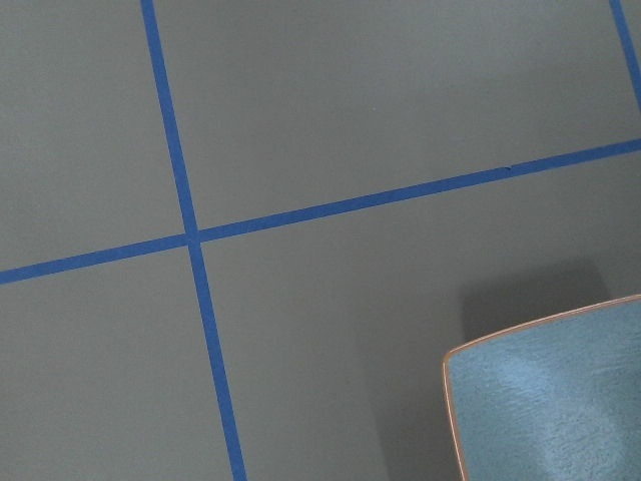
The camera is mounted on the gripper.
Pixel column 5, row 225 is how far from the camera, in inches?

14.5 in

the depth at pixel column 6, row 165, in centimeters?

37.3 cm

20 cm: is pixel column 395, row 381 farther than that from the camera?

yep

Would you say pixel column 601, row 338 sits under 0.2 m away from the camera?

nope

